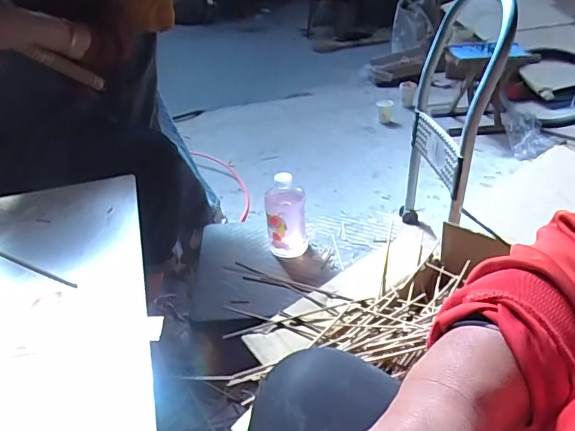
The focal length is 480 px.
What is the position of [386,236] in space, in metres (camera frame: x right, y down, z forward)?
(0.237, 0.050, 1.167)

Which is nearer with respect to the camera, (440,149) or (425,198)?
(440,149)

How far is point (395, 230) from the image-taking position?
47.96 inches

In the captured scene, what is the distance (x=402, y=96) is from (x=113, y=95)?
57.23 inches

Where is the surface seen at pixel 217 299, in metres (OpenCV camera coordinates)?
(-0.153, 0.182, 1.056)

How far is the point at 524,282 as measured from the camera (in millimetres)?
283

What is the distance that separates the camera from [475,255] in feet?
2.786

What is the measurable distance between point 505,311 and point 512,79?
2085 millimetres

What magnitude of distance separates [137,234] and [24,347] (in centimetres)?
20.8

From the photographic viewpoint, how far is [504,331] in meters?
0.258

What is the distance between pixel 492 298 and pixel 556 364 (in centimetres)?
4.4

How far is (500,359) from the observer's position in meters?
0.246

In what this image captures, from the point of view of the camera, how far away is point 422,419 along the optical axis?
21.6 cm

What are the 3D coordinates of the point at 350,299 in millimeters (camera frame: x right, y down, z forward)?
(107, 144, 827)

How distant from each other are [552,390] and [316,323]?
21.87 inches

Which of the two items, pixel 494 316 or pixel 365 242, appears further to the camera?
pixel 365 242

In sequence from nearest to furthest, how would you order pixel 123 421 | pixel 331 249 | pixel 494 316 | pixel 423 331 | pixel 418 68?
1. pixel 494 316
2. pixel 123 421
3. pixel 423 331
4. pixel 331 249
5. pixel 418 68

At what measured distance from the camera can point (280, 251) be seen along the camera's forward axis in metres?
1.136

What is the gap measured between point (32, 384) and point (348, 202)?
1.176m

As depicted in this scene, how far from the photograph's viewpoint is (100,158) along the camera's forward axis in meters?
0.964

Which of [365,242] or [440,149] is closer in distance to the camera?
[440,149]

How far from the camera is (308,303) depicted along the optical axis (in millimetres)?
819

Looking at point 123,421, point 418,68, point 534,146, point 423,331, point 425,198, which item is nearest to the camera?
point 123,421
